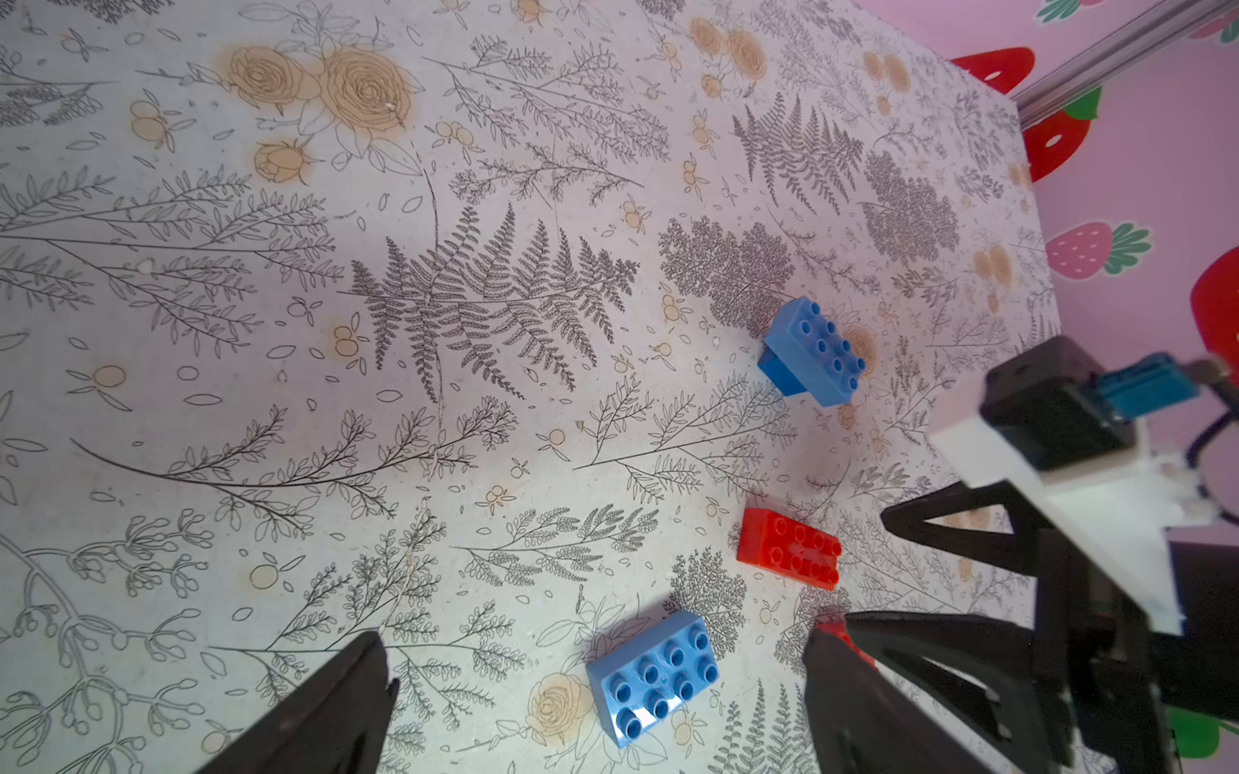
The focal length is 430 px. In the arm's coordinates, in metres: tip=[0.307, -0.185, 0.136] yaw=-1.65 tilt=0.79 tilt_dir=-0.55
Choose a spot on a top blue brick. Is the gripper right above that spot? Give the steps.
Top blue brick: pixel (810, 358)
Going straight down, the gripper lands at: (493, 569)
Offset right in the image: about 0.179 m
Offset up in the image: about 0.109 m
Image right, in the arm's axes = (cos(yaw), sin(yaw)) = (cos(-1.65), sin(-1.65)) = (-0.079, -0.997)
Image up, in the arm's axes = (-sin(yaw), cos(yaw)) = (0.997, -0.079)
Move = offset right * image right + offset up * image up = 0.179 * (-0.079, -0.997) + 0.109 * (0.997, -0.079) = (0.095, -0.187) m
Target = tip + move = (0.307, -0.185) + (0.095, -0.187) = (0.402, -0.372) m
Length of the move = sqrt(0.095^2 + (-0.187)^2) = 0.210 m
Lined up (within 0.02 m)? 0.210 >= 0.02, so no
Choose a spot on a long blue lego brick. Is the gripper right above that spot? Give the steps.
Long blue lego brick: pixel (660, 667)
Going straight down, the gripper lands at: (493, 569)
Offset right in the image: about 0.081 m
Offset up in the image: about -0.047 m
Image right, in the arm's axes = (cos(yaw), sin(yaw)) = (cos(-1.65), sin(-1.65)) = (-0.079, -0.997)
Image up, in the arm's axes = (-sin(yaw), cos(yaw)) = (0.997, -0.079)
Move = offset right * image right + offset up * image up = 0.081 * (-0.079, -0.997) + (-0.047) * (0.997, -0.079) = (-0.053, -0.077) m
Target = tip + move = (0.307, -0.185) + (-0.053, -0.077) = (0.254, -0.262) m
Length of the move = sqrt((-0.053)^2 + (-0.077)^2) = 0.093 m
Lined up (within 0.02 m)? 0.093 >= 0.02, so no
